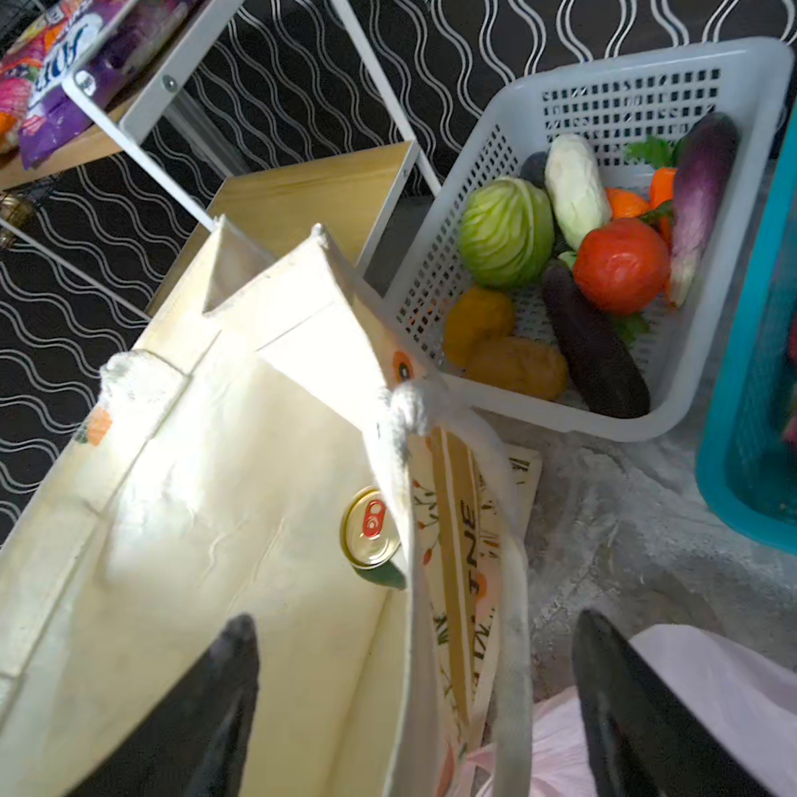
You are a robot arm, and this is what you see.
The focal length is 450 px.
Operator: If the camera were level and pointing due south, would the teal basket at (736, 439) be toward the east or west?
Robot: West.
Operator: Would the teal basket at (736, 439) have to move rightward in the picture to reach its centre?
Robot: No.
